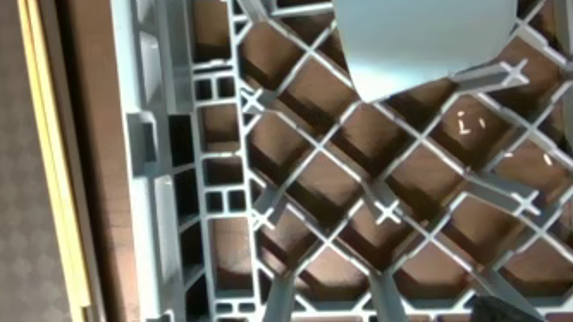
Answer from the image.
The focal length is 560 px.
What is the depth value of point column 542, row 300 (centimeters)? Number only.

33.2

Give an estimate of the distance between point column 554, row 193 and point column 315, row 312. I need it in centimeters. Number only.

14.4

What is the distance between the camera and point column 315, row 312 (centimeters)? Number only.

33.3

